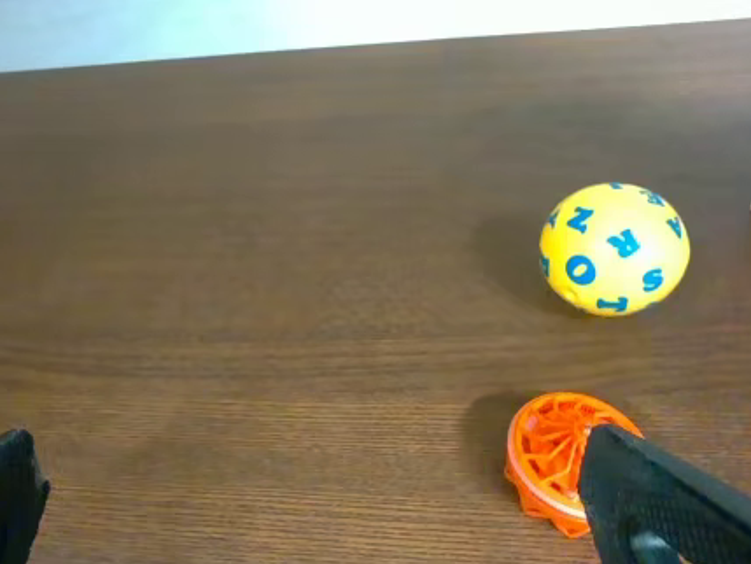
Prompt: As a diptych made by cutting this image in two, which panel shows the orange toy, right or left?
Response: right

Prompt: Should the camera pan right to bring the yellow ball to the centre of the shot?
Response: yes

Prompt: Trimming the picture strip by strip from its top, does the orange toy survive longer than the yellow ball?
Response: yes

Prompt: One statement says the orange toy is right of the image centre; another says it is left. Which should be accepted, the second or the first?
Response: the first

Prompt: If grasping right here misses the yellow ball, was the gripper too far to the left or right in the camera view?
Response: left

